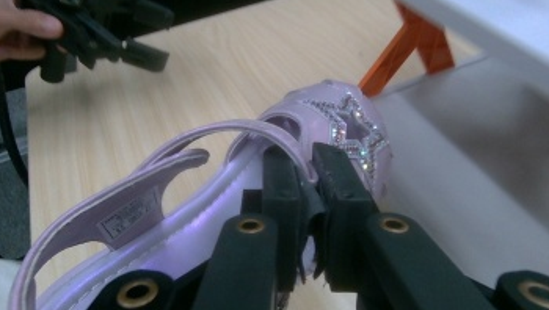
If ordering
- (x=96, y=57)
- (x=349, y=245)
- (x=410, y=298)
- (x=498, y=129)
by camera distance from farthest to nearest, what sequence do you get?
(x=498, y=129) → (x=96, y=57) → (x=349, y=245) → (x=410, y=298)

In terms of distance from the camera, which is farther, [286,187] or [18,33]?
[18,33]

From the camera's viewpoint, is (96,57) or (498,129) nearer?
(96,57)

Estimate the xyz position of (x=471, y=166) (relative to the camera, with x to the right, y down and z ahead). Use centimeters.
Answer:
(17.4, 1.0, 30.4)

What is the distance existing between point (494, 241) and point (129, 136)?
13.49 inches

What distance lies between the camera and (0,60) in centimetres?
31.8

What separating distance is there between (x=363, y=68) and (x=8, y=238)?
3.668 ft

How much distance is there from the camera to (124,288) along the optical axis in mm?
59

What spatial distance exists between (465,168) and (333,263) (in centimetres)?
27.1

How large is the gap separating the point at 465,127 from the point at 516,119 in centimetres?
5.5

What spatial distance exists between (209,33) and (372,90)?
25.0 cm

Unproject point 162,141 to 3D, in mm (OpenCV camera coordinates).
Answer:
(-115, -14, 348)

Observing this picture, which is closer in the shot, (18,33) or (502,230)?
(502,230)

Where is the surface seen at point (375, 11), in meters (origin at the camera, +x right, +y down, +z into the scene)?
(0.147, -0.209, 0.492)

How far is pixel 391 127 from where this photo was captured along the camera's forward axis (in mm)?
337

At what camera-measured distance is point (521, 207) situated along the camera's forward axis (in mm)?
277

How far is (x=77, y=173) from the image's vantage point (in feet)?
1.074

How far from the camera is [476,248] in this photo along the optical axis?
258 mm

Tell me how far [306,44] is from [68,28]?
27.3cm

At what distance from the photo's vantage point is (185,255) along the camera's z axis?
0.146 m

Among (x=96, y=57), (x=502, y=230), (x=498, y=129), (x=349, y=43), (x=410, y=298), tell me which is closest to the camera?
(x=410, y=298)

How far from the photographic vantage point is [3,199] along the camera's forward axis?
1072 mm

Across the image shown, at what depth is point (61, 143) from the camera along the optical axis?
0.352 metres
